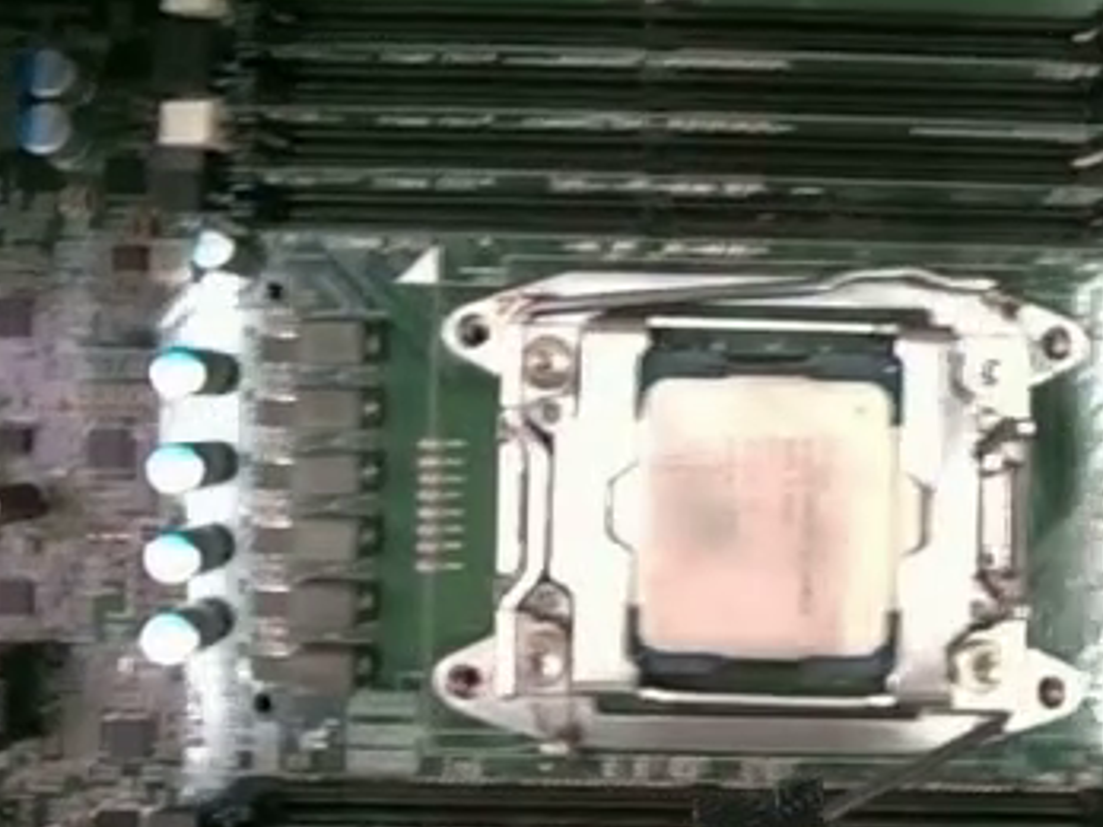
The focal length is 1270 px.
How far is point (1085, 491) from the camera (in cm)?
20.5
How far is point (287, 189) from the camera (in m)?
0.200
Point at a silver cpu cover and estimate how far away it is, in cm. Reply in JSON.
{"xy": [764, 475], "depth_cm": 19.5}
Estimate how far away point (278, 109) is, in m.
0.201
